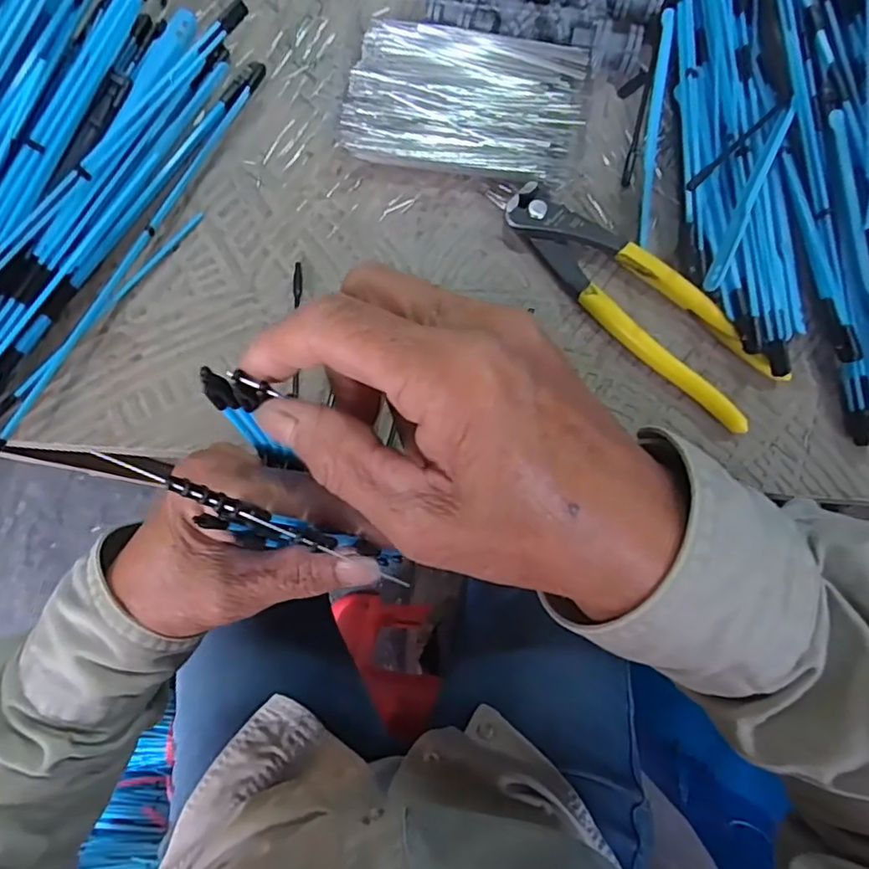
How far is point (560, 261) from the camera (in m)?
0.298
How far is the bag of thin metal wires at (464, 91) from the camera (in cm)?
33.2
